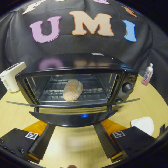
In this image, is the food at <72, 90> narrower than 10cm? Format: JSON
Answer:
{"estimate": true}
Find the distance between the food at <72, 90> and the camera. (in cm) Roughly is fine. Format: JSON
Answer:
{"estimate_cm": 22}
